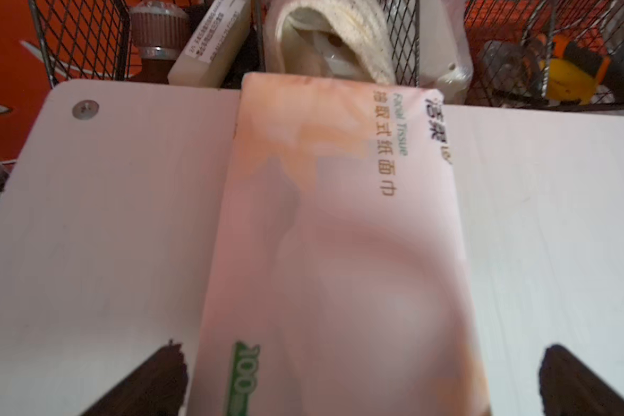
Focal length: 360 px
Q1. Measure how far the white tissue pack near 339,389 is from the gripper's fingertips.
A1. 0.009 meters from the fingertips.

